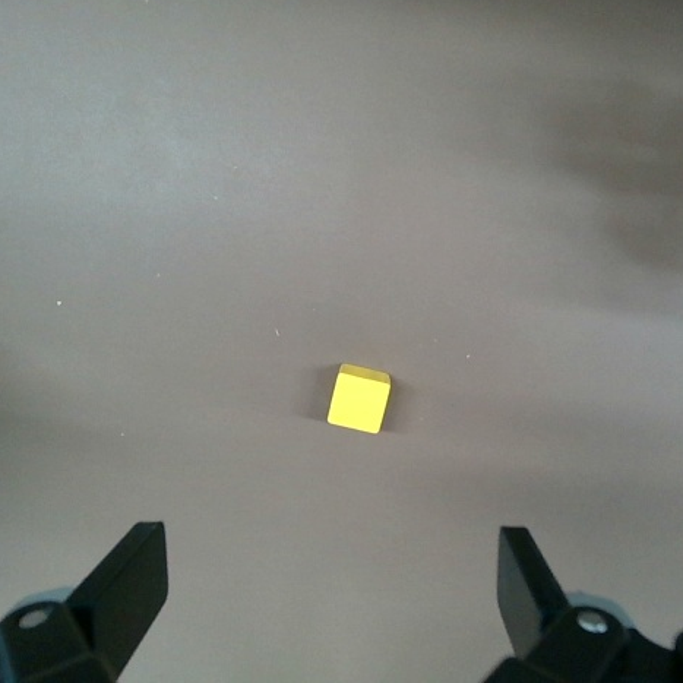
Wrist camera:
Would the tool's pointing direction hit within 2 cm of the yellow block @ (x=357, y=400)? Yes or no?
no
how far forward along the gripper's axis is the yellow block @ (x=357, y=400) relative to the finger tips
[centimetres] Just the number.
36.4
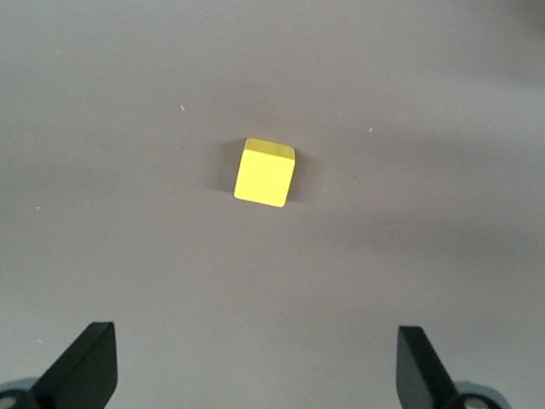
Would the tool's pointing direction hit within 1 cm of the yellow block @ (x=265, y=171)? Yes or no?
no
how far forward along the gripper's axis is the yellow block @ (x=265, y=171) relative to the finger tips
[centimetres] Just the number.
29.7
